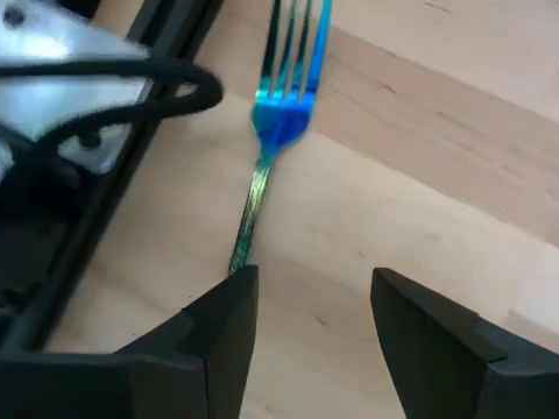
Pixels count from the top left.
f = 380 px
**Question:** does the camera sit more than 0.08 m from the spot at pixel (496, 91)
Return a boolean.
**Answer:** true

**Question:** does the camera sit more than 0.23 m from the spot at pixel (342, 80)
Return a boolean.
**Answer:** false

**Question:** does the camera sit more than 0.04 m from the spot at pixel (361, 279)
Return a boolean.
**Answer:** true

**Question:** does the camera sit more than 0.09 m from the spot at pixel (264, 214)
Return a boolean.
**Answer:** true

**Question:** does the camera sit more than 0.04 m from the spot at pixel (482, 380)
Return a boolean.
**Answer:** true

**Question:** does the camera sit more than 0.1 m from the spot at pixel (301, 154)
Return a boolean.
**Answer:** true

